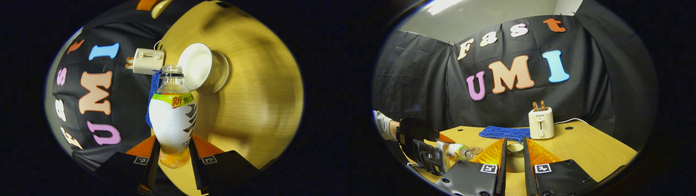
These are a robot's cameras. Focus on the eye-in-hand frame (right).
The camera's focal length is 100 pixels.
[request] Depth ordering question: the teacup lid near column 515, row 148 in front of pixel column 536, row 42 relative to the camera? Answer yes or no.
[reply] yes
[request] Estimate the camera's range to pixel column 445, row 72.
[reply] around 98.6 centimetres
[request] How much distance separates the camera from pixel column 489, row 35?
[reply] around 95.8 centimetres
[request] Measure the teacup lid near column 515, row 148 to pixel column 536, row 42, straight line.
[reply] around 97.7 centimetres
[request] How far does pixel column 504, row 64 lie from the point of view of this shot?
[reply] around 83.8 centimetres
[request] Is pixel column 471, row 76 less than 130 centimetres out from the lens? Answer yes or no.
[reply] yes
